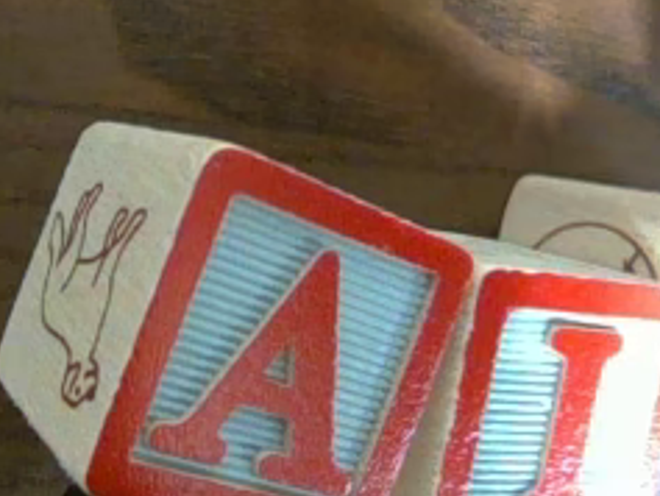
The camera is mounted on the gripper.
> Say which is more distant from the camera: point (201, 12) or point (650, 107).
Point (650, 107).
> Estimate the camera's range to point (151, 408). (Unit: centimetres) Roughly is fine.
7 centimeters or so.
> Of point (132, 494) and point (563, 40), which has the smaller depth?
Point (132, 494).
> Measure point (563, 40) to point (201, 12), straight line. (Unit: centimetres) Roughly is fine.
Roughly 5 centimeters.
